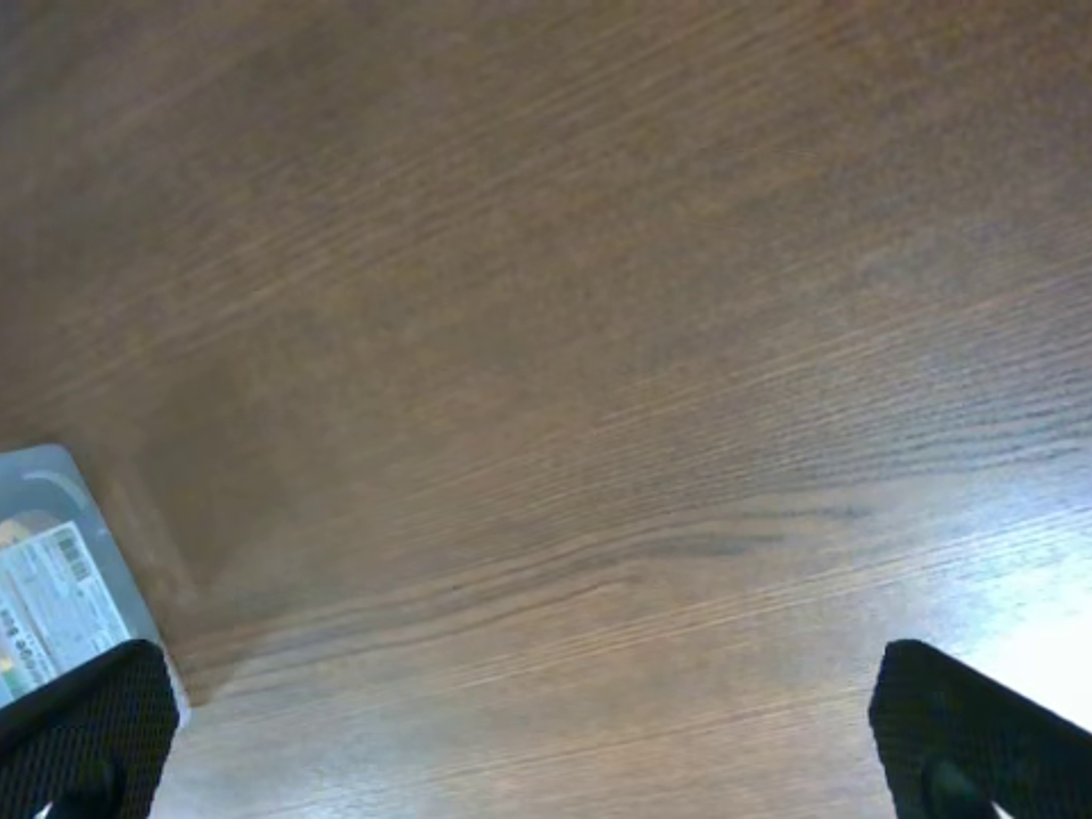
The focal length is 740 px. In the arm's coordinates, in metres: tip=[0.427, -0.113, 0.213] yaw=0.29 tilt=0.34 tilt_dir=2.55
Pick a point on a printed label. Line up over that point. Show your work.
Printed label: at (44, 592)
Spot straight below the gripper: (633, 402)
Gap right in the image ≈ -0.251 m
Gap up in the image ≈ -0.086 m
Image right, in the arm's axes = (cos(yaw), sin(yaw)) = (cos(0.29), sin(0.29)) = (0.958, 0.286)
Image up, in the arm's axes = (-sin(yaw), cos(yaw)) = (-0.286, 0.958)
Move = gap right * image right + gap up * image up = -0.251 * (0.958, 0.286) + (-0.086) * (-0.286, 0.958) = (-0.216, -0.154) m
New position = tip + move = (0.427, -0.113) + (-0.216, -0.154) = (0.211, -0.267) m
Distance to move = sqrt((-0.216)^2 + (-0.154)^2) = 0.265 m
Lined up to begin with (within 0.02 m)? 0.265 >= 0.02, so no
